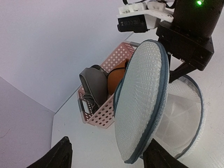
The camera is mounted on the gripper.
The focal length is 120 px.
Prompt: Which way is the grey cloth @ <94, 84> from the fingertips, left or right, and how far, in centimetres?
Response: 4.5 to the left

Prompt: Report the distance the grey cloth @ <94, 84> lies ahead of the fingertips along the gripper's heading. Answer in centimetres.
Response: 28.4

